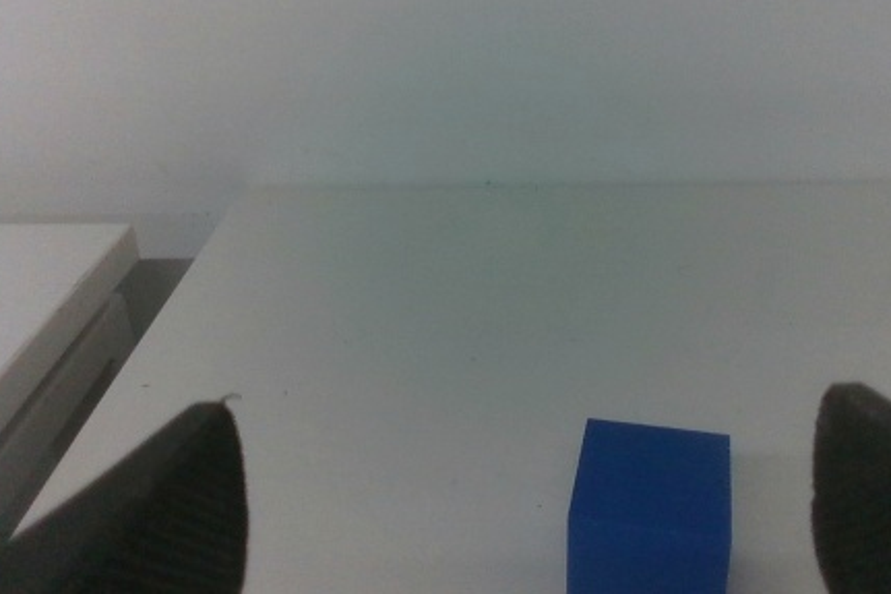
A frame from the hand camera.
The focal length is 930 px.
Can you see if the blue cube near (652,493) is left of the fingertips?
no
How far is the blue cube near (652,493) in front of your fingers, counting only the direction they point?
0.147 m
